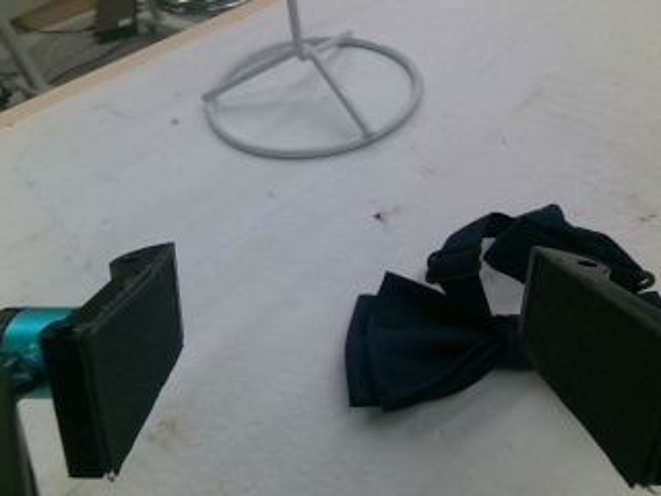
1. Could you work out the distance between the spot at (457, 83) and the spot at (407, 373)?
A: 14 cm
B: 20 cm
B
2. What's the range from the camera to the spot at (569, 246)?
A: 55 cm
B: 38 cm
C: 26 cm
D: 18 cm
D
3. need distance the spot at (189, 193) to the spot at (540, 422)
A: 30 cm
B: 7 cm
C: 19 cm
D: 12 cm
C
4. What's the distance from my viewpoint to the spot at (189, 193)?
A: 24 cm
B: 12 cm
A
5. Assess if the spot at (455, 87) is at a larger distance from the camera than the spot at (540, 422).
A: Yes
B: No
A
